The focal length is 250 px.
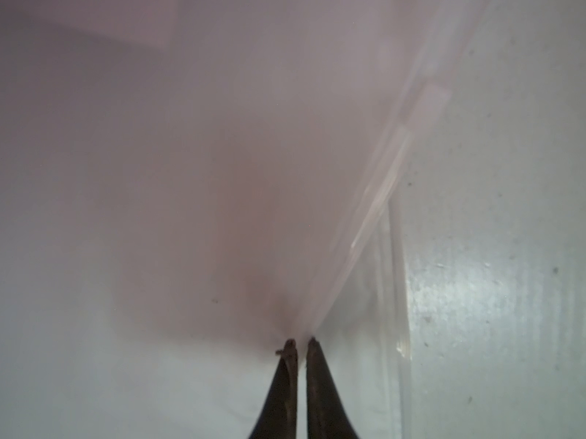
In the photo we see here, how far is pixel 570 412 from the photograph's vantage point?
0.307ft

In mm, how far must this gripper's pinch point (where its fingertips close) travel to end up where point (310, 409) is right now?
30

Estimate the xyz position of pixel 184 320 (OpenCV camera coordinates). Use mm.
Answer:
(-43, 38, 100)

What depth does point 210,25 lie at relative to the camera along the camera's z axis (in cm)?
7.2

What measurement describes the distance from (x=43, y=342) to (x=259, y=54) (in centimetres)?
14.2

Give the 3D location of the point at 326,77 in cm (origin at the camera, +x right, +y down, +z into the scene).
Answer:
(1.0, -4.0, 7.2)

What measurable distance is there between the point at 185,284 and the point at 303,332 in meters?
0.049

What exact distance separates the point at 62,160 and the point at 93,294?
0.162 ft

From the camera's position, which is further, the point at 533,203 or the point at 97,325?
the point at 97,325

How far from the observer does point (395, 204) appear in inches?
3.14

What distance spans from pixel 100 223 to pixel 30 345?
0.068m

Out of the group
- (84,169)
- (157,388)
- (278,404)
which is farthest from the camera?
(157,388)

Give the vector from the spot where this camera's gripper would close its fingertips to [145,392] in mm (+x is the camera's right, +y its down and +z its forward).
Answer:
(-68, 23, 16)

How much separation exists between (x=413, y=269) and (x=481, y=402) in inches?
2.45

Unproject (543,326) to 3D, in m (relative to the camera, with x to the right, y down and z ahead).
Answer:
(0.090, 0.036, 0.086)

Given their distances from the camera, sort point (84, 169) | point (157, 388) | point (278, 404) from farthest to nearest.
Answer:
1. point (157, 388)
2. point (84, 169)
3. point (278, 404)

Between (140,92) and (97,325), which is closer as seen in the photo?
(140,92)

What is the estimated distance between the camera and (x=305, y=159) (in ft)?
0.259

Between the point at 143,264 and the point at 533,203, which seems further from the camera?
the point at 143,264

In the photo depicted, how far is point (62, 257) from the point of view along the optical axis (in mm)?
98

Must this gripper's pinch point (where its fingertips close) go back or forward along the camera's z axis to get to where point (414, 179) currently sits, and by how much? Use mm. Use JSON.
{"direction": "back", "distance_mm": 19}

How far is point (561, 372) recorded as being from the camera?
9.0cm

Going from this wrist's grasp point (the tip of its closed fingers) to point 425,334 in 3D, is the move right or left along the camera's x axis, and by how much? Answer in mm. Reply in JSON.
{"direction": "right", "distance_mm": 47}

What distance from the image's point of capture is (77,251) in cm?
9.7

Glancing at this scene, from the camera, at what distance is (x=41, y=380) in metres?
0.116

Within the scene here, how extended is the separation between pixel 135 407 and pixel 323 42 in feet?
0.518

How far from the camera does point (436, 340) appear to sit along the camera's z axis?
0.092 m
